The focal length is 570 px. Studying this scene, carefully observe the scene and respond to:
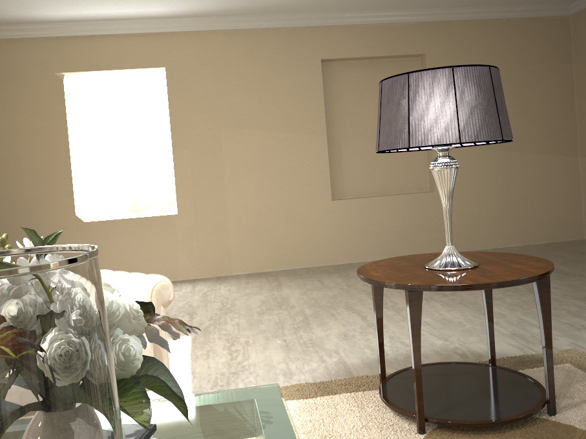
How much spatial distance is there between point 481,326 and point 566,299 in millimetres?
783

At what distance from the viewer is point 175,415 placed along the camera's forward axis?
259 inches

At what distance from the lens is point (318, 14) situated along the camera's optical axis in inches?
207

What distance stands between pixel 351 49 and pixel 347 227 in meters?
1.69

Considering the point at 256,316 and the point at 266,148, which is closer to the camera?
the point at 256,316

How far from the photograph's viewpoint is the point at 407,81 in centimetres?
188

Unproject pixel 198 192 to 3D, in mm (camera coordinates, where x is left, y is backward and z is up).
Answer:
(871, -5219, 246)

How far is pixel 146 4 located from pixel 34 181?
1.84m

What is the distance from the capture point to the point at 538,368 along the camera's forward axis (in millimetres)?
2383

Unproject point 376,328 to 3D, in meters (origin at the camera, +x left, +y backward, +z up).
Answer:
(-0.32, -2.25, -0.42)

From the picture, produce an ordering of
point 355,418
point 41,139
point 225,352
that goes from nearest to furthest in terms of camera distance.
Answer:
point 355,418
point 225,352
point 41,139

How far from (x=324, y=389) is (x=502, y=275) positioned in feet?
2.88

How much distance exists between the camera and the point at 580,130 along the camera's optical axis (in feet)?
18.8

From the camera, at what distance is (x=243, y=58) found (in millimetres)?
5203

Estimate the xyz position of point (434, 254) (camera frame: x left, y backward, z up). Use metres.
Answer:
(-0.58, -2.39, -0.14)

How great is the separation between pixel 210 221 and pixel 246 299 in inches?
49.4

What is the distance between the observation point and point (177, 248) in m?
5.22

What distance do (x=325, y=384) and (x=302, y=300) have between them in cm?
165

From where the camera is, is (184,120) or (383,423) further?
(184,120)

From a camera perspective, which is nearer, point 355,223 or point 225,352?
point 225,352

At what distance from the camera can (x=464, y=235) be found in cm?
565

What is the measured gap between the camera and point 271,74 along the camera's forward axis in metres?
5.25

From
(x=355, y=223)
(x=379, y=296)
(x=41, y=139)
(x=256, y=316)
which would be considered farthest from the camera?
(x=355, y=223)
